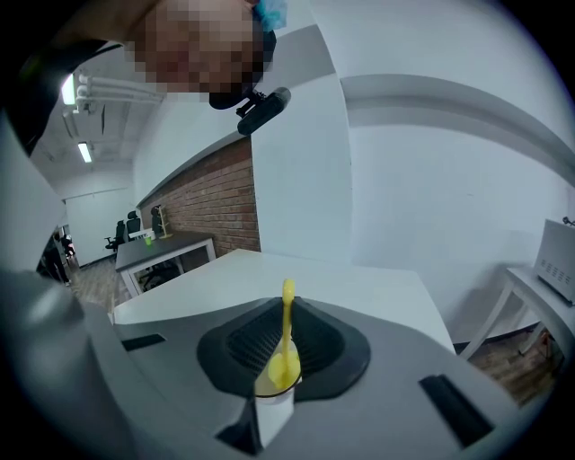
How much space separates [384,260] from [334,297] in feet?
1.278

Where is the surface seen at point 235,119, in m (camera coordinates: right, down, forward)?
(-0.284, -0.581, 0.581)

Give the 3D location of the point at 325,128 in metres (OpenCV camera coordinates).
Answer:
(0.120, -0.337, 0.384)

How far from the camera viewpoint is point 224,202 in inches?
36.64

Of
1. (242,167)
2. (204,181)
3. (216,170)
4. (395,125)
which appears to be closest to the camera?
(395,125)

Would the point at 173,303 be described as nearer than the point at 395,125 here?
Yes

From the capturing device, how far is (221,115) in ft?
2.025

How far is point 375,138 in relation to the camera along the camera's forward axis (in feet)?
1.453

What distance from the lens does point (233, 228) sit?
37.24 inches

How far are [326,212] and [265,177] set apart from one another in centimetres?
28.4

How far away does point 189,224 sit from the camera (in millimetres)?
1267

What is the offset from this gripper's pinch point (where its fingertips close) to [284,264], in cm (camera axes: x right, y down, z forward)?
(-1.2, 7.9, 39.3)

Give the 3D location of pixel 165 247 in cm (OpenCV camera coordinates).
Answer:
(-92.8, 13.6, 81.3)

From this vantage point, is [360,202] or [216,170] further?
[216,170]

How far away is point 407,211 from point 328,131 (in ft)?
1.439

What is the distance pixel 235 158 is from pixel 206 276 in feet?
2.387

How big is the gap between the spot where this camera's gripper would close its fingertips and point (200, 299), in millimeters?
341

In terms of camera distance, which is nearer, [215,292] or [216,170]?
[215,292]

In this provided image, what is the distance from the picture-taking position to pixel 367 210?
52.8 centimetres

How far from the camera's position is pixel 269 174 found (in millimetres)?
521

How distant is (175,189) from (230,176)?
1033 millimetres

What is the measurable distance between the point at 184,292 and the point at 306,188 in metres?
0.522

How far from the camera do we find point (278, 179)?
0.505 meters

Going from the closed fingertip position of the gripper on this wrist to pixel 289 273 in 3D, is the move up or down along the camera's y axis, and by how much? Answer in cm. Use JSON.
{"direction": "down", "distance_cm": 9.2}

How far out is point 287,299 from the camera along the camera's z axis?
4.02 inches

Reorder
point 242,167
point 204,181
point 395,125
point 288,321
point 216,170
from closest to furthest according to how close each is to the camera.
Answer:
point 288,321 → point 395,125 → point 242,167 → point 216,170 → point 204,181

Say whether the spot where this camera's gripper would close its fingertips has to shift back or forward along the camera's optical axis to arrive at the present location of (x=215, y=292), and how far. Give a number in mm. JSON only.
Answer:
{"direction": "forward", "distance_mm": 236}
